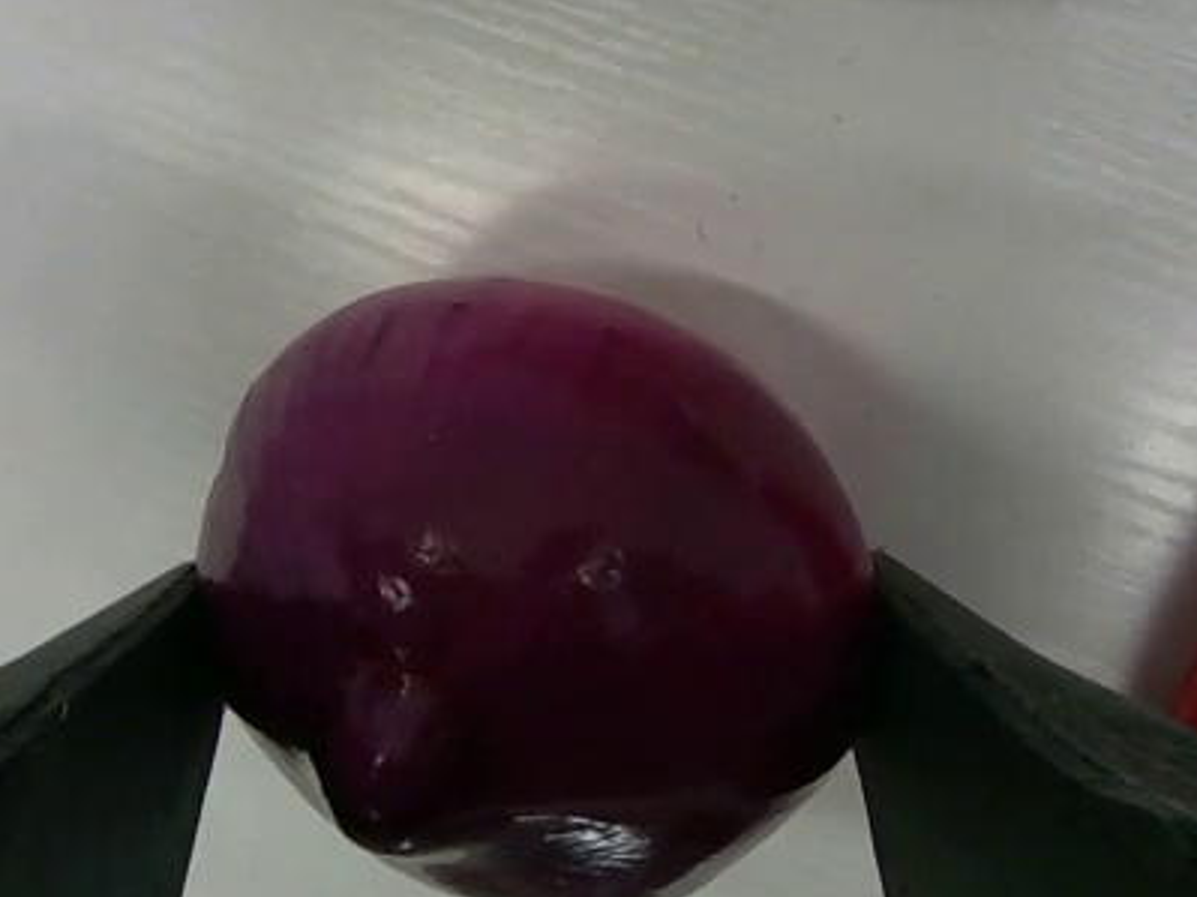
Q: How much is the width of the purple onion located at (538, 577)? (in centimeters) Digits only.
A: 7.2
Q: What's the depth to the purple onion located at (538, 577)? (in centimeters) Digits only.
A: 10.9
